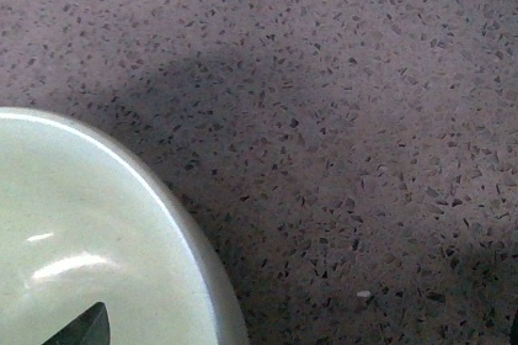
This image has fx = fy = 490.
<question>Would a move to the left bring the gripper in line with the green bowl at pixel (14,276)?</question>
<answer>Yes.</answer>
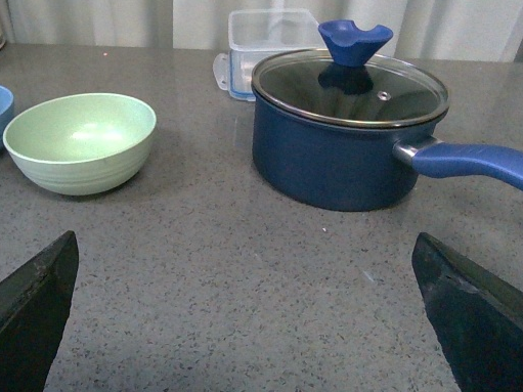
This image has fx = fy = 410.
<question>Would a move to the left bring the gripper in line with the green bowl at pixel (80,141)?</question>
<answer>Yes.</answer>
